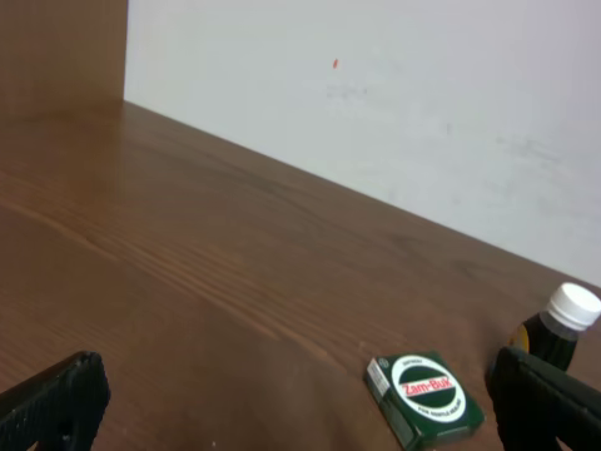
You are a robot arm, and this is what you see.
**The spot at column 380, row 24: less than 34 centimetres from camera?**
Nope.

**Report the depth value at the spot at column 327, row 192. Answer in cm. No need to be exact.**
Approximately 60 centimetres.

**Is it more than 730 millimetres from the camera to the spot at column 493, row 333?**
Nope.

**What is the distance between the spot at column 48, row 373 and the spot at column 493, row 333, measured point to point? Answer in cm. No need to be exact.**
I get 43 centimetres.

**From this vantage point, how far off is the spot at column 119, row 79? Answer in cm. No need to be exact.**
69 centimetres from the camera.

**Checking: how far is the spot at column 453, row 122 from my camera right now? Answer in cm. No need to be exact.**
Maybe 55 centimetres.

